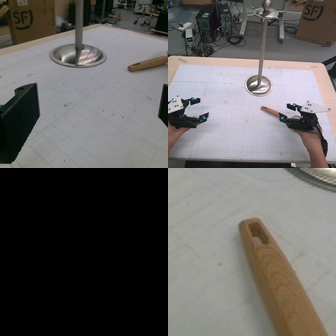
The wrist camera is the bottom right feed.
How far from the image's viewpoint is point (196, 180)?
0.917ft

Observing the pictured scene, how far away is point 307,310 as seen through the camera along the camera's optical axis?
0.579ft

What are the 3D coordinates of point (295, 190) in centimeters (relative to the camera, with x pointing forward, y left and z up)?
(26.7, -3.2, 4.6)

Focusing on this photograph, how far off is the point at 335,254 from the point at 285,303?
2.45 inches

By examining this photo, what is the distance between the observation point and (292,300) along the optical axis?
0.590 feet

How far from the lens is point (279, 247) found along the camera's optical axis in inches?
8.29

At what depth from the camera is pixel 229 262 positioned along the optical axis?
0.727ft

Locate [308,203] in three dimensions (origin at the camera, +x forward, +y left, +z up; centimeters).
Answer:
(25.7, -4.0, 3.5)

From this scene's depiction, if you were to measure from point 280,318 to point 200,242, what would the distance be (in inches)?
3.27

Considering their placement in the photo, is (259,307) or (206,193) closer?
(259,307)

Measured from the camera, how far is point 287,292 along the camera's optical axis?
7.24 inches

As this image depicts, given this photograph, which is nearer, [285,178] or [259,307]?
[259,307]

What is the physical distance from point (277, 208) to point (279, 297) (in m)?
0.090

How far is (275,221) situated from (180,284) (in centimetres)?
7.9

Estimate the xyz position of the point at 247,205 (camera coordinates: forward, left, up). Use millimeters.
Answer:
(257, 3, 34)

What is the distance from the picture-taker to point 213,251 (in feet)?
0.750

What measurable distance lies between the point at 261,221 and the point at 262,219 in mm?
19

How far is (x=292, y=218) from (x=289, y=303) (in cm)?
8.5

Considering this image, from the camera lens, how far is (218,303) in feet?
0.664

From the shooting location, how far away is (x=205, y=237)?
23.6cm
